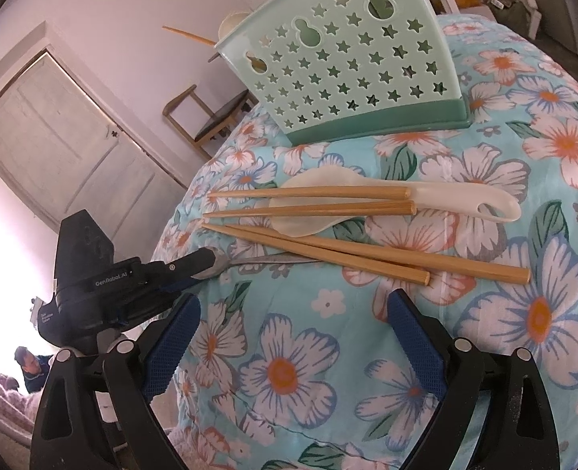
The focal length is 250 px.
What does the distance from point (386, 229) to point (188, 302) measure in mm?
105

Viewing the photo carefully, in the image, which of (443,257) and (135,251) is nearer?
(443,257)

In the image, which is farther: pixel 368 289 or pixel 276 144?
pixel 276 144

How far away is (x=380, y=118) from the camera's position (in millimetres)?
169

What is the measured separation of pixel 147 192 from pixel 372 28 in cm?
180.2

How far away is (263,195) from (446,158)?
0.477ft

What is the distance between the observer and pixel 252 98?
1424 millimetres

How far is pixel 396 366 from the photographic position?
3.30 inches

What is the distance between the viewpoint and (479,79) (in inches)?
5.25

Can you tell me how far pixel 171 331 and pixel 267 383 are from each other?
64 mm

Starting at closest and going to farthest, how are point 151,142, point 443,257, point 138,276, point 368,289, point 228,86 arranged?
1. point 443,257
2. point 368,289
3. point 138,276
4. point 151,142
5. point 228,86

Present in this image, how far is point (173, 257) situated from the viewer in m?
0.271

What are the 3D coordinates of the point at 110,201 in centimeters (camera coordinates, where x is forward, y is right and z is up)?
(134.6, -121.9, 22.1)

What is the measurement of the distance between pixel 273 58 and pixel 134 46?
179.0cm

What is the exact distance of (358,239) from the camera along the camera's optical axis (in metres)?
0.134

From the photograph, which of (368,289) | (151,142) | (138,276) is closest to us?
(368,289)

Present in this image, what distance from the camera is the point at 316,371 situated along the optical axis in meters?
0.104

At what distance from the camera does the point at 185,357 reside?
165mm

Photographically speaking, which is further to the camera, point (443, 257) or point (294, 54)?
point (294, 54)

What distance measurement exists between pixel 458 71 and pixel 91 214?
1.844 m

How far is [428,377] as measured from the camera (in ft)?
0.206

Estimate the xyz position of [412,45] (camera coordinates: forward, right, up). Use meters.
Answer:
(0.107, 0.078, 0.120)

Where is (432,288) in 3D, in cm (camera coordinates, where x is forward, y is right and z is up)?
(9.3, 6.3, -2.4)
